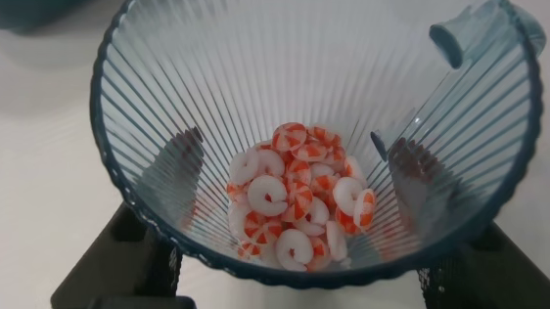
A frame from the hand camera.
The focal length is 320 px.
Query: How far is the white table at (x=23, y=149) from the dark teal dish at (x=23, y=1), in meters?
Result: Roughly 0.094 meters.
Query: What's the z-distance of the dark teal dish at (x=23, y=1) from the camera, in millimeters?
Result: Depth: 195 millimeters.
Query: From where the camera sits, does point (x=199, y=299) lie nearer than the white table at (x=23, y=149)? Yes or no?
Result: Yes.
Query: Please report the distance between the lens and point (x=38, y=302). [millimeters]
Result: It's roughly 147 millimeters from the lens.
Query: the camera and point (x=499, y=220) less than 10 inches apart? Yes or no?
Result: Yes.
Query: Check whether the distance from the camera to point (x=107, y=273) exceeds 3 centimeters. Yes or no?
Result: Yes.
